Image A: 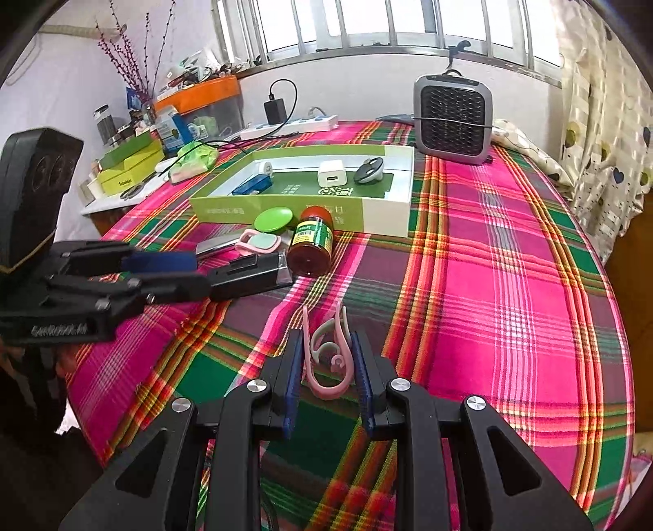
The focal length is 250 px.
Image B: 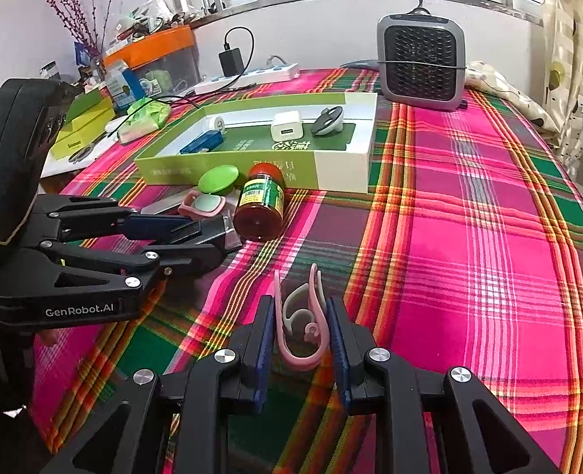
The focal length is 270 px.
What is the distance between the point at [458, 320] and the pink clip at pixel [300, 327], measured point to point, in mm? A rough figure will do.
81 mm

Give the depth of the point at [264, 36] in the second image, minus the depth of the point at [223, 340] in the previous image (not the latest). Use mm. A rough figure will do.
462 mm

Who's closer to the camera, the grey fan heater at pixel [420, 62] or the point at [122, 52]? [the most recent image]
The grey fan heater at pixel [420, 62]

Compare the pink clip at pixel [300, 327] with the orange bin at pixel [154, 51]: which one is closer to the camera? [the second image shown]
The pink clip

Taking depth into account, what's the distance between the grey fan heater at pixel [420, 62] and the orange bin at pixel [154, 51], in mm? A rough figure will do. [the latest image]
681 mm

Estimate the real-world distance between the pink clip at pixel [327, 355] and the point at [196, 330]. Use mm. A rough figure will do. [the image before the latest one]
108 mm

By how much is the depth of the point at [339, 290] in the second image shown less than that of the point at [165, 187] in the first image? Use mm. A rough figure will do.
290 mm

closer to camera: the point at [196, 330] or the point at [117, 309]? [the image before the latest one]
The point at [117, 309]

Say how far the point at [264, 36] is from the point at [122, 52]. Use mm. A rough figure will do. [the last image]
425 mm

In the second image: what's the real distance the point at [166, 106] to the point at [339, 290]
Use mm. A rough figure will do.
532 mm

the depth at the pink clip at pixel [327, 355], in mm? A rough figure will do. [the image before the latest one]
117 mm

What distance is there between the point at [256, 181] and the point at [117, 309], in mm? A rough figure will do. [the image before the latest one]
246 mm

